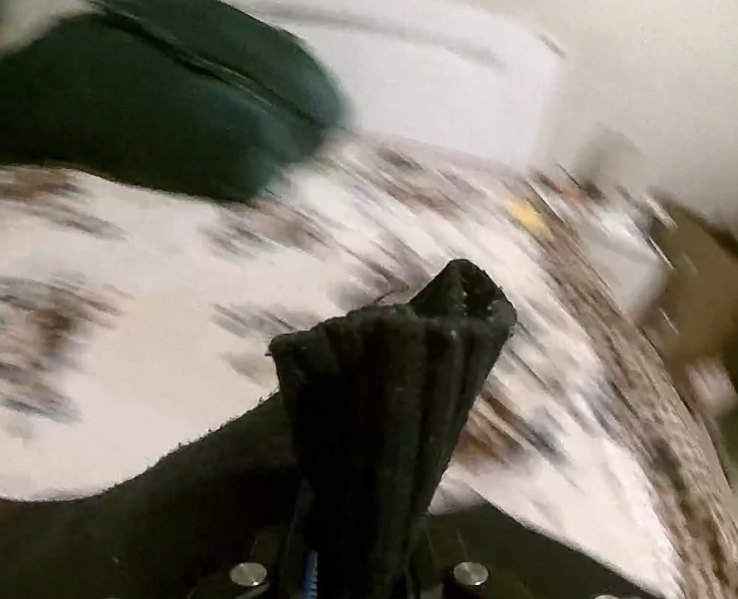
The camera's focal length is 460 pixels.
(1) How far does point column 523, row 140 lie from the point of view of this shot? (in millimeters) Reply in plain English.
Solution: Looking through the camera, point column 523, row 140 is about 1354 millimetres away.
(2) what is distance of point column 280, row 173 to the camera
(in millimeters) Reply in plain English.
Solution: The distance between the lens and point column 280, row 173 is 799 millimetres.
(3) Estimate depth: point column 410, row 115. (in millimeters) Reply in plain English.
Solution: Seen from the camera, point column 410, row 115 lies at a depth of 1298 millimetres.
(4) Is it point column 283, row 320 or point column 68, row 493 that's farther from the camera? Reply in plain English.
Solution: For point column 283, row 320 versus point column 68, row 493, the deeper object is point column 283, row 320.
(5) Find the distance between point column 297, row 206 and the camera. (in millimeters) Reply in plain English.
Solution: The distance between the camera and point column 297, row 206 comes out to 794 millimetres.
